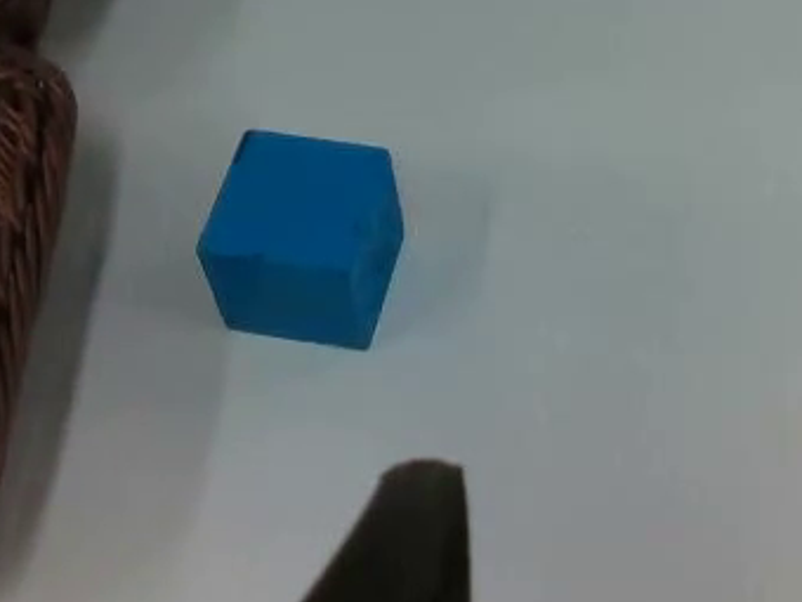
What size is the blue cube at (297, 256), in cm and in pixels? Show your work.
Real size ≈ 6.6 cm
Opposite edges: (285, 335), (317, 139)
Size in the image = √((317 − 285)² + (335 − 139)²) = 199 px
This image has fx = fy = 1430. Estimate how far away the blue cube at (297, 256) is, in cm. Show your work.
Distance = focal length × real size / size in the image = 1430 × 6.6 / 199 = 47.4 cm
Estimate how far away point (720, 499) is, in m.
0.445
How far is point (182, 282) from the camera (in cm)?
49.9
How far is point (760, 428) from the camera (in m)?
0.458
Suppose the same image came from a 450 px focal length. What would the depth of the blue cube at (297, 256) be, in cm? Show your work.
Distance = focal length × real size / size in the image = 450 × 6.6 / 199 = 14.9 cm
